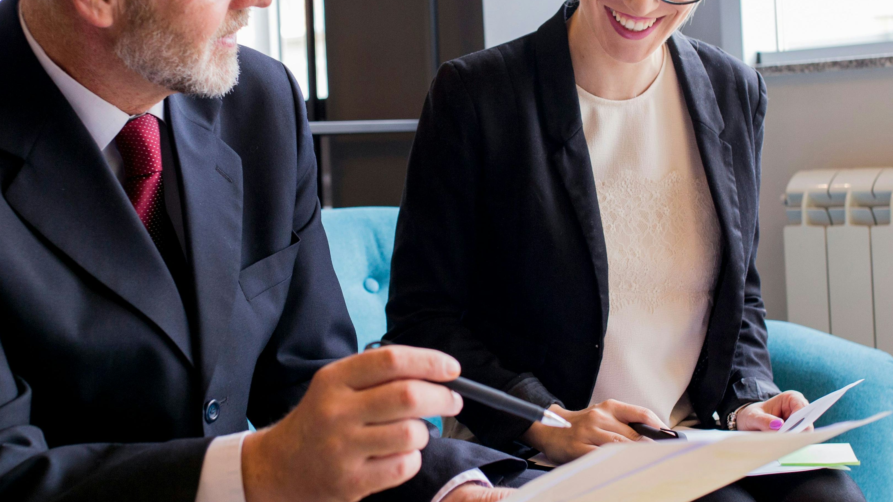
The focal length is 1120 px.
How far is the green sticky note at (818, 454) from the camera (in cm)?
120.5
